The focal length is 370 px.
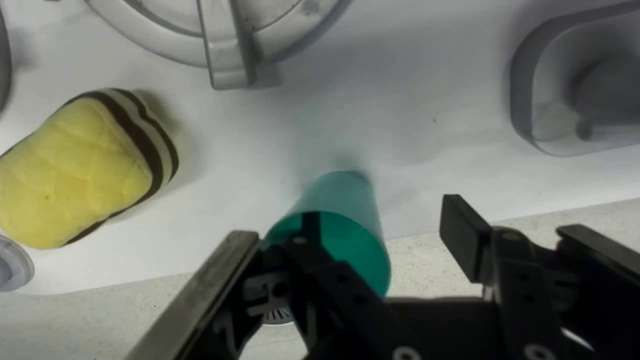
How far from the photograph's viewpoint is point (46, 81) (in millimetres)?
183

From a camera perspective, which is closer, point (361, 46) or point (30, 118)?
point (361, 46)

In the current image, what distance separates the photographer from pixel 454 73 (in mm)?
170

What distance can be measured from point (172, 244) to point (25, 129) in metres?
0.10

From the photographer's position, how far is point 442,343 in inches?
3.10

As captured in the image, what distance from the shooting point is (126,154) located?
0.494 feet

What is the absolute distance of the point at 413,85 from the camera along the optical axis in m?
0.17

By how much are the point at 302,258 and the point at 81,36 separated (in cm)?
15.5

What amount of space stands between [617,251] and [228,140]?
0.539 feet

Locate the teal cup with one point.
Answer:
(345,195)

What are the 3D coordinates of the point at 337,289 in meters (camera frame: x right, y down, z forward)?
(0.004, 0.026, 0.088)

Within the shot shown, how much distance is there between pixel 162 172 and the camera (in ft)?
0.55

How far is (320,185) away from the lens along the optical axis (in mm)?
176

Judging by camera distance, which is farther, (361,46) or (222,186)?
(222,186)

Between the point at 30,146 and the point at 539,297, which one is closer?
the point at 539,297

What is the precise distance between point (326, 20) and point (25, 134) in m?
0.17

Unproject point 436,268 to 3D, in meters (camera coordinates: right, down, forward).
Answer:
(0.245, 0.185, 0.782)

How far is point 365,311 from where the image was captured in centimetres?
8.0
